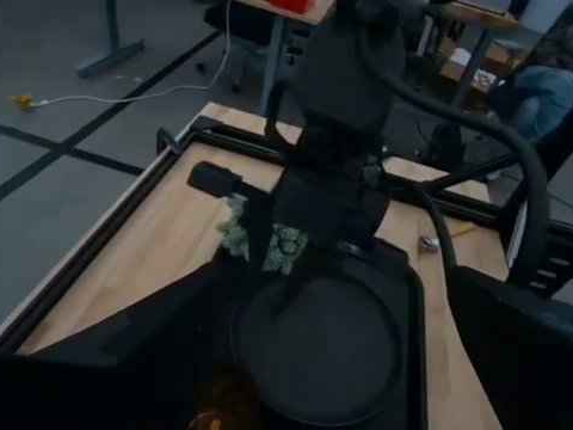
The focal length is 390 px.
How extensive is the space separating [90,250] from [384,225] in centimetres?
54.4

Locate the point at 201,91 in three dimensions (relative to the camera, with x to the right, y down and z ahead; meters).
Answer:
(-0.618, -0.902, 2.871)

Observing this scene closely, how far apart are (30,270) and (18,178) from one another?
1.976 feet

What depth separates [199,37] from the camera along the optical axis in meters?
3.573

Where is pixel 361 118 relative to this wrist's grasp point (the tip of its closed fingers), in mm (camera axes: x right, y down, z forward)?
(27, -77, 118)

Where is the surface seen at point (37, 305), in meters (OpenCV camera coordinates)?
(-0.330, 0.120, 0.531)

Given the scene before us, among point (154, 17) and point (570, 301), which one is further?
point (154, 17)

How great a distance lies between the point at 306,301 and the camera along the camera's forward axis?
0.613 metres

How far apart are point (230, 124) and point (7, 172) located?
5.067 ft

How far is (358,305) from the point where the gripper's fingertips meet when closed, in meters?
0.536

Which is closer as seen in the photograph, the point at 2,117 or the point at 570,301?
the point at 570,301

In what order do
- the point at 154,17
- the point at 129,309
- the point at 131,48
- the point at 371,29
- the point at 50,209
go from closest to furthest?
the point at 129,309
the point at 371,29
the point at 50,209
the point at 131,48
the point at 154,17

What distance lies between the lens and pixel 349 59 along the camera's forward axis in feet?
0.738

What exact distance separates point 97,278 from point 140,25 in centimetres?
357.5

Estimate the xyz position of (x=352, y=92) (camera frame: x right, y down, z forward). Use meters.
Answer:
(0.039, -0.072, 0.226)

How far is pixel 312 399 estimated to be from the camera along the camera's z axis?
49.6 centimetres

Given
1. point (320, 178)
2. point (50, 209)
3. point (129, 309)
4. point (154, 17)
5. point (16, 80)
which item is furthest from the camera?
point (154, 17)

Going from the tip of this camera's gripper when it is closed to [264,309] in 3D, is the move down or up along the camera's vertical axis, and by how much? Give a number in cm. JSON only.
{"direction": "down", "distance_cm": 12.3}

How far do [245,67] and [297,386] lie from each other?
116.53 inches

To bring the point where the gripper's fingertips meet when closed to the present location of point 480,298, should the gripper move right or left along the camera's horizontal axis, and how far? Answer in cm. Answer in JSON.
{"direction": "right", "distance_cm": 2.9}

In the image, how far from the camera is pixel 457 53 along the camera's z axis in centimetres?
356.8

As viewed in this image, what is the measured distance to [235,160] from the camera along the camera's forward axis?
34.27 inches

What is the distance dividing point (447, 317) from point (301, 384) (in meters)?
0.295

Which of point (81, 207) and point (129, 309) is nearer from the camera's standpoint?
point (129, 309)

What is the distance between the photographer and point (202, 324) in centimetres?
8.9

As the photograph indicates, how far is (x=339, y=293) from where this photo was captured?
63.3 centimetres

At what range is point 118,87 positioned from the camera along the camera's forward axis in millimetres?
2688
